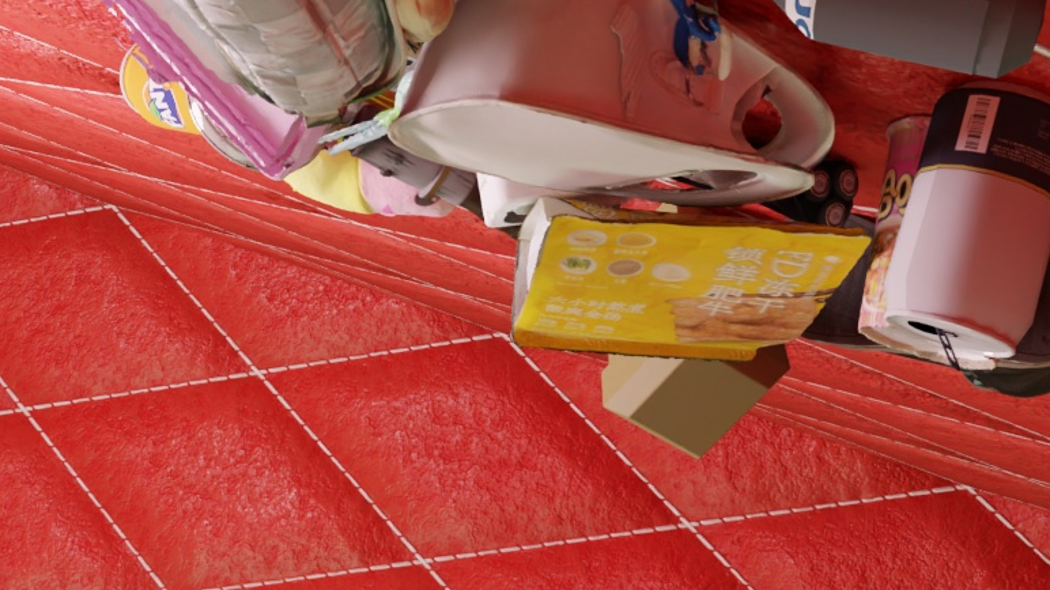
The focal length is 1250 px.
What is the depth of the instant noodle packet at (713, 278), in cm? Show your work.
Opposite edges: (516, 260), (838, 287)
True span ~ 18.3 cm
Apparent span = sqrt((838 - 516)**2 + (287 - 260)**2) = 323 px
Depth = focal length * true span / apparent span = 1250 * 18.3 / 323 = 70.8 cm
